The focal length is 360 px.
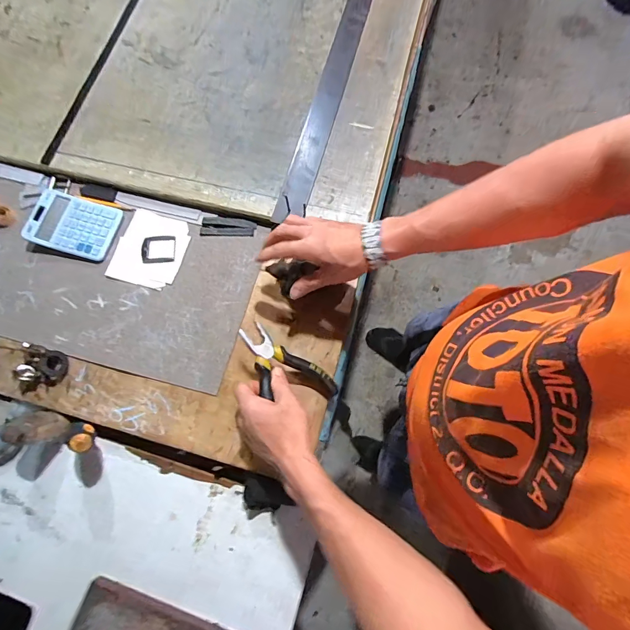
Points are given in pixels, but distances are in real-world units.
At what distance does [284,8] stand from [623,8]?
6.528 feet

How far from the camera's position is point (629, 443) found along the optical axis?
18.4 cm

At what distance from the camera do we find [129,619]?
1.554 ft

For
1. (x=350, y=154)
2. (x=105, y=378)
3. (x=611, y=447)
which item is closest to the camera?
(x=611, y=447)

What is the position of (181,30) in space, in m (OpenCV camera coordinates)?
(-0.259, -0.553, 0.701)

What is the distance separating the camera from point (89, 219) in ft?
1.975

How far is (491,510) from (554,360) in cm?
16.6

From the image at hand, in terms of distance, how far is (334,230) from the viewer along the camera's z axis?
17.40 inches

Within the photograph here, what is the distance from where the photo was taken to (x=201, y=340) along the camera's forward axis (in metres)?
0.551

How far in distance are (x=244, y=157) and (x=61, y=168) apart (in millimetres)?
324

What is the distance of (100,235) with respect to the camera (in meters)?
0.597

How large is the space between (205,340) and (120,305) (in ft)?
0.500

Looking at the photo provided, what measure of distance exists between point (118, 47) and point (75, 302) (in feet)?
1.680

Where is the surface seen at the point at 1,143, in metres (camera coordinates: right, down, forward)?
(-0.568, -0.312, 0.654)

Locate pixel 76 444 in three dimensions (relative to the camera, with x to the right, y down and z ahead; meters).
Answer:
(-0.305, 0.165, 0.461)

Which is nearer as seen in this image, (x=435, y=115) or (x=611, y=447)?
(x=611, y=447)

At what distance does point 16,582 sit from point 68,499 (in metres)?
0.116

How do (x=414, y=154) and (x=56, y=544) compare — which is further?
(x=414, y=154)

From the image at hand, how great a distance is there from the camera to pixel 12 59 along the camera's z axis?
69.8 centimetres

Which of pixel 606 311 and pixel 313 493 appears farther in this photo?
pixel 313 493

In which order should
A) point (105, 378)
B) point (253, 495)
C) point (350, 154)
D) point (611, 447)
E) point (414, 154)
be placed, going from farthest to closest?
1. point (414, 154)
2. point (350, 154)
3. point (105, 378)
4. point (253, 495)
5. point (611, 447)

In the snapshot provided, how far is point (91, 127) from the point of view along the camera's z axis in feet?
2.120

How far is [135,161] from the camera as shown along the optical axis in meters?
0.621
